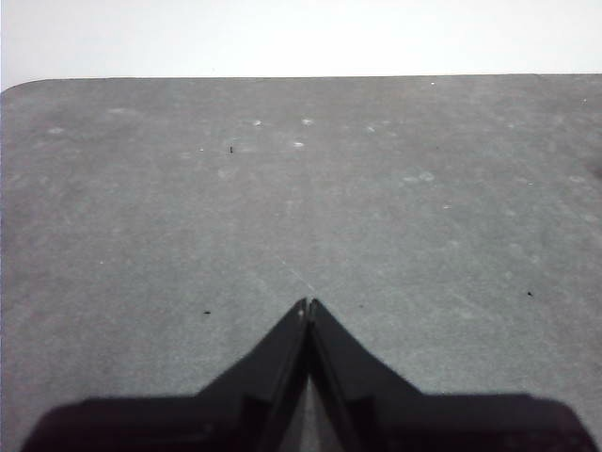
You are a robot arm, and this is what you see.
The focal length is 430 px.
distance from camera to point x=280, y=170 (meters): 0.443
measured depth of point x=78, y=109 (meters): 0.572
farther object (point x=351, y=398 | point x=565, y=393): point x=565, y=393
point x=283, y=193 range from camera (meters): 0.405
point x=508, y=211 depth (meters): 0.387
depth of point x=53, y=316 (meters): 0.274
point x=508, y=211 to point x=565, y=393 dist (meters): 0.188
